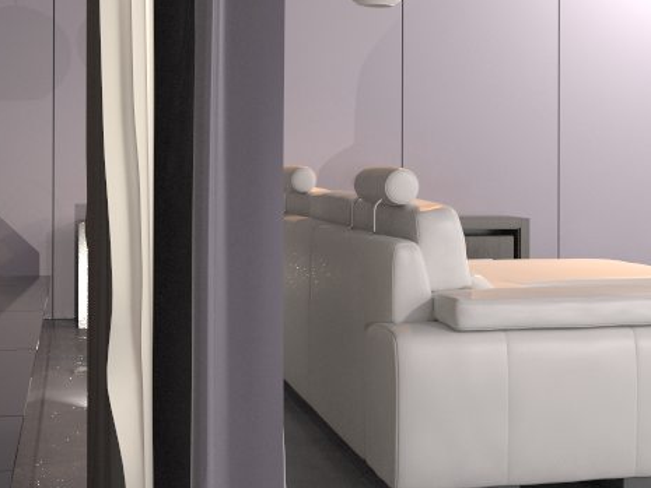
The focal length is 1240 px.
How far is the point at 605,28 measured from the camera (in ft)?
24.8

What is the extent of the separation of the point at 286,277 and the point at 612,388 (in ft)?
5.47

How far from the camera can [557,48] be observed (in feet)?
24.6

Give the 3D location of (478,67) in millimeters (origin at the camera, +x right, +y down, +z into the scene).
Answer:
(924, -1068, 7418)

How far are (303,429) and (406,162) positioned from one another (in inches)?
138

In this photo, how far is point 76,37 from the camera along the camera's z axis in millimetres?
6950

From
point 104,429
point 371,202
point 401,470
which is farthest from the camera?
point 371,202

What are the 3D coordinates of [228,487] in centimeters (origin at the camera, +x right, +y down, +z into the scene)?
(-11, 27, 144)

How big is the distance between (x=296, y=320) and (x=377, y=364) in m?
1.18

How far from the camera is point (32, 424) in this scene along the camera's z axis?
348 centimetres

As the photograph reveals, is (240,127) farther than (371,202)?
No

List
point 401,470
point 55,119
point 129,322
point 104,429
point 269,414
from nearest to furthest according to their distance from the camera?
1. point 129,322
2. point 104,429
3. point 269,414
4. point 401,470
5. point 55,119

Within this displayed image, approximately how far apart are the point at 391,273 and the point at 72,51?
422 cm

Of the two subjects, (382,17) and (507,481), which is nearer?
(507,481)

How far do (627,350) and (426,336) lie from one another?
1.75ft

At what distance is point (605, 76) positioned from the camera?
7584mm

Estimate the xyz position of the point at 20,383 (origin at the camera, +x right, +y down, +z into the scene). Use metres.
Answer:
(-0.78, 0.36, 3.27)

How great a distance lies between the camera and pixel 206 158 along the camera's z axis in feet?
4.52

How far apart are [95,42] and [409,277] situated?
138 centimetres

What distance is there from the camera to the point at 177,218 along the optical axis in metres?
1.78

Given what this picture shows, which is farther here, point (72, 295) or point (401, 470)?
point (72, 295)

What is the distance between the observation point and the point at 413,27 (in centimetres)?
732

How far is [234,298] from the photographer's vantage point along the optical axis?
1.42m
